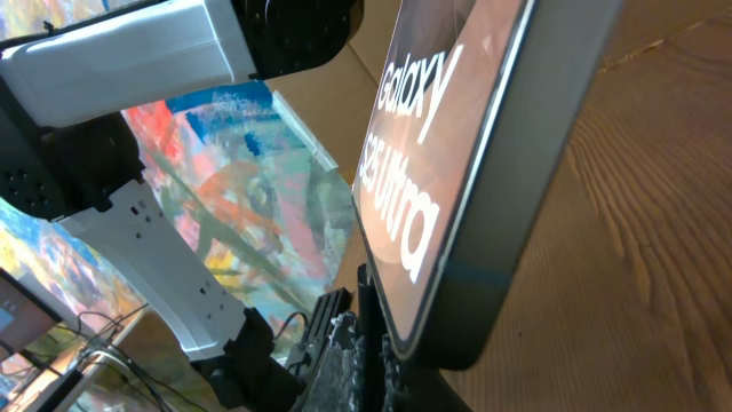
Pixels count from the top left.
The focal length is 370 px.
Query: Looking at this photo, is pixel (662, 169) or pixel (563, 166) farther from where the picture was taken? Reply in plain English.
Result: Pixel (563, 166), I'd say.
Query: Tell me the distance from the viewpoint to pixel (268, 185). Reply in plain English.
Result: 1013 millimeters from the camera.
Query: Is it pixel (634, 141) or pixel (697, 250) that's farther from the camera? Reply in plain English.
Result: It's pixel (634, 141).
